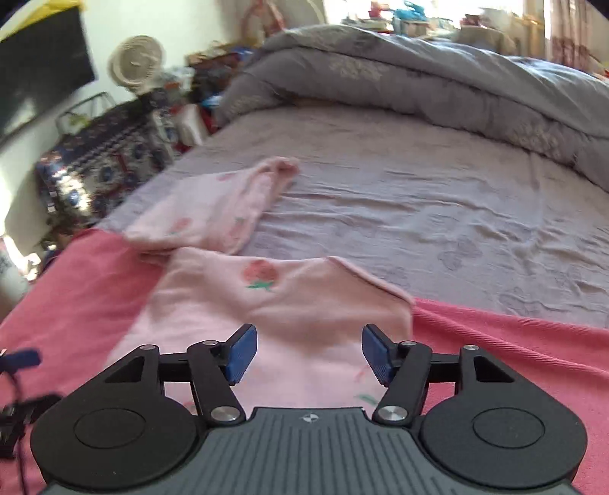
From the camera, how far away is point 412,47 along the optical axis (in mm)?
495

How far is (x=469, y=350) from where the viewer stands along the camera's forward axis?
0.271 feet

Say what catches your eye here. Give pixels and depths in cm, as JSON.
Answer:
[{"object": "white fan", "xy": [135, 63], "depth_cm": 86.0}, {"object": "deep pink cloth", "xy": [514, 354], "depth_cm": 19.1}, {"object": "thick grey duvet", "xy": [419, 72], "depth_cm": 51.1}, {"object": "grey sheet", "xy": [419, 198], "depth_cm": 36.7}]

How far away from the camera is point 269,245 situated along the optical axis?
1.104ft

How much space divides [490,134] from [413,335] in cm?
53.1

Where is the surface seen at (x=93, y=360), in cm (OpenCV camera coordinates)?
(-23.5, 10.6, 22.8)

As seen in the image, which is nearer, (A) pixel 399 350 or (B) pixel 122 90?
(A) pixel 399 350

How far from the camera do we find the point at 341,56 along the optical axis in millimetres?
579

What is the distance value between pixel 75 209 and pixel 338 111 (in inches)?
46.41

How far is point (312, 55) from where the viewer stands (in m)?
0.604

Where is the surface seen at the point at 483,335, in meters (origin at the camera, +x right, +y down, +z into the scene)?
(0.148, 0.063, 0.207)

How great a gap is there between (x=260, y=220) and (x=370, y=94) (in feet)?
1.534

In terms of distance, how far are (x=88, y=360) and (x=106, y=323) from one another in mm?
52

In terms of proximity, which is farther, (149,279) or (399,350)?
(149,279)

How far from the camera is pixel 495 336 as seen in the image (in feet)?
0.693

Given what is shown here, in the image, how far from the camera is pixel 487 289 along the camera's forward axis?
25.3cm

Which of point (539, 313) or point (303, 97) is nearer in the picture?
point (539, 313)

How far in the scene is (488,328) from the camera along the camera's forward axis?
218mm
